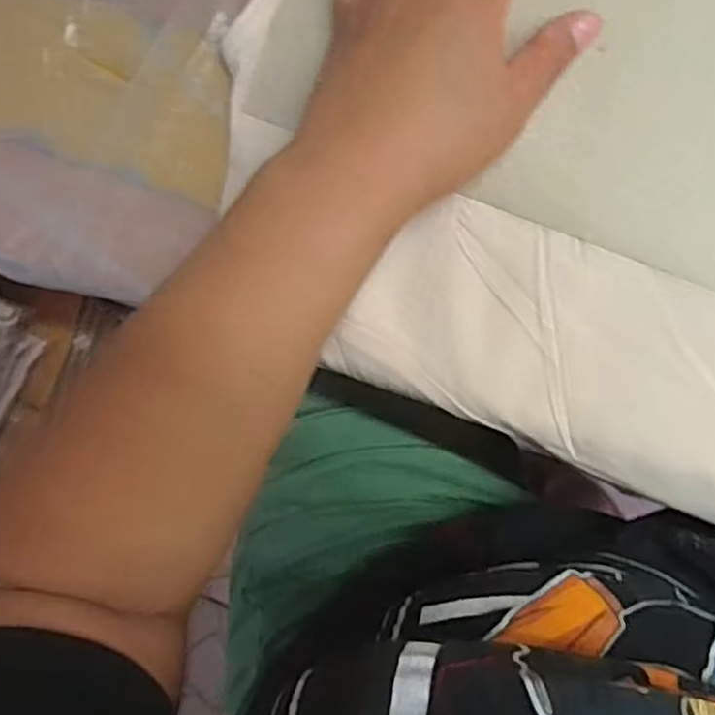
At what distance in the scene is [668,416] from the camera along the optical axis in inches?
10.94

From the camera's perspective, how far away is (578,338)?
0.284 metres

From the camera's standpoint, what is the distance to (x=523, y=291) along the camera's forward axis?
288 mm

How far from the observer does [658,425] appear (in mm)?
279

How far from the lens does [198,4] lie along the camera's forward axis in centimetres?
31.4

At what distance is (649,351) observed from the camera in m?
0.277

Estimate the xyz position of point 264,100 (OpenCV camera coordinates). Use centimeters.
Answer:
(-3.6, -11.0, 31.2)

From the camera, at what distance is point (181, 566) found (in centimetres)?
27.5

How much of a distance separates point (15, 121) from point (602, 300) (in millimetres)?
268

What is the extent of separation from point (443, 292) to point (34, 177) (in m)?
0.190

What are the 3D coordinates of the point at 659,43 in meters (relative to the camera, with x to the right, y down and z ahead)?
(0.121, -0.125, 0.271)

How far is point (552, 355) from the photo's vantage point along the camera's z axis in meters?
0.287

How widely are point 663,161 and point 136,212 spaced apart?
0.728ft

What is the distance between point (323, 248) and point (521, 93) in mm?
95

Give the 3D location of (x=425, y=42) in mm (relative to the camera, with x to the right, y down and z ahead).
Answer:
(26, -110, 248)

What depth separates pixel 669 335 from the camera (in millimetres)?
274
